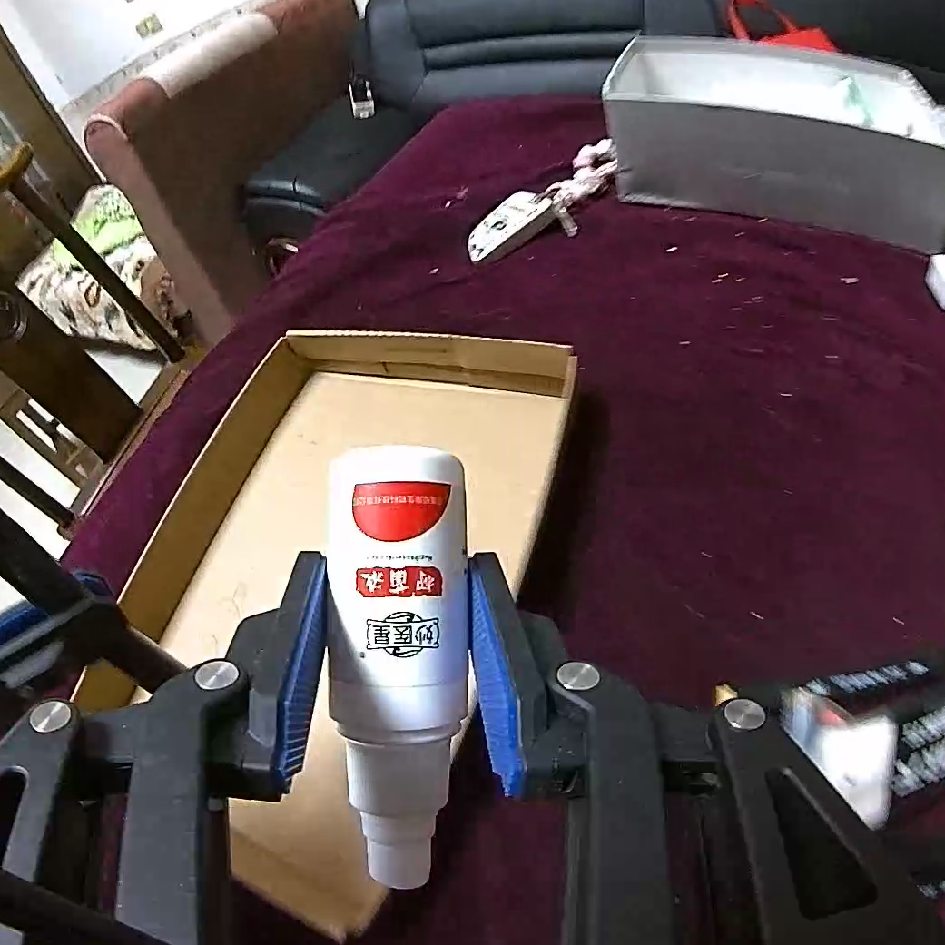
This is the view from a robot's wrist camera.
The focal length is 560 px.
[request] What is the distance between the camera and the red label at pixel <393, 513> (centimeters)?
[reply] About 10.5 cm
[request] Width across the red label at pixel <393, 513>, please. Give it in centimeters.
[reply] About 1.1 cm
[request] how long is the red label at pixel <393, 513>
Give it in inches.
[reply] About 0.7 in
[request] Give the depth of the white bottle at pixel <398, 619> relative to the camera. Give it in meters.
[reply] About 0.097 m
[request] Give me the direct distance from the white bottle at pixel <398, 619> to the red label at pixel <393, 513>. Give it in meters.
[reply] About 0.020 m
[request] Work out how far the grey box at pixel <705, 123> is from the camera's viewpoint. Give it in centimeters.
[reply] About 29.3 cm
